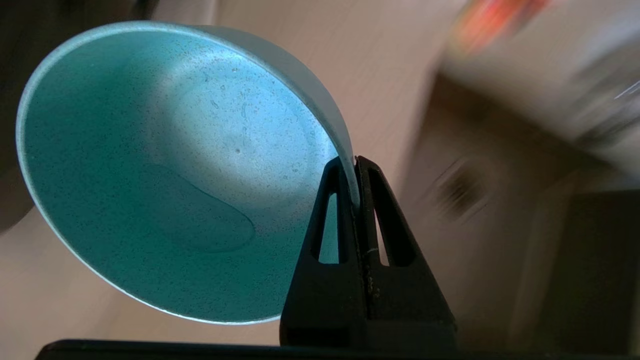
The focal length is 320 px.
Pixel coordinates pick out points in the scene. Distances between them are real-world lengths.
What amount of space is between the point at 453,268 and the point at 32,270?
2.359 feet

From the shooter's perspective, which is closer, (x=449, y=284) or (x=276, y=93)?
(x=276, y=93)

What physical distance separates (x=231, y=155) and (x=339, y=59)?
310 millimetres

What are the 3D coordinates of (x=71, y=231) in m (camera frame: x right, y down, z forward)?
(-0.100, 0.020, 0.128)

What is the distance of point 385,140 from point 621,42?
1.174ft

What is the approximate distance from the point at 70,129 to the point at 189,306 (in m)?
0.089

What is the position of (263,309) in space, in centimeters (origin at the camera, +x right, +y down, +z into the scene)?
(-2.7, 5.9, 14.8)

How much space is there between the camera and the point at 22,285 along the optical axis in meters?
0.297

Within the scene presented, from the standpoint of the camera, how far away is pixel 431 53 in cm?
47.3

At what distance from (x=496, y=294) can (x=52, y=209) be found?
86.7 cm

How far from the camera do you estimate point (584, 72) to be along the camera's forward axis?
50.6 cm

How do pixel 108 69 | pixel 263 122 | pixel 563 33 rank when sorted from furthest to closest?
pixel 563 33
pixel 263 122
pixel 108 69

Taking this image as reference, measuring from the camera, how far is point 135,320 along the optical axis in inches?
12.82

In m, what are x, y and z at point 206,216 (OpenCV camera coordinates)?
(-0.063, 0.020, 0.176)

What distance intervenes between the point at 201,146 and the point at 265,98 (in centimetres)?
4.3

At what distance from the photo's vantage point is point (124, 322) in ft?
1.056

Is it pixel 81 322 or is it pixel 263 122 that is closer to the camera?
pixel 263 122

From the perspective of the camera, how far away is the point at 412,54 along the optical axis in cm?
46.4

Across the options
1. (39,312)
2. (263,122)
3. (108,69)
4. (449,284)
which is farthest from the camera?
(449,284)

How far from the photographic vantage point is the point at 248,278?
0.166m

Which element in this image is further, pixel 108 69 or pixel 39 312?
pixel 39 312

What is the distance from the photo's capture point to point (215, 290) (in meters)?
0.160

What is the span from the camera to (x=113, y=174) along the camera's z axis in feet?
0.484
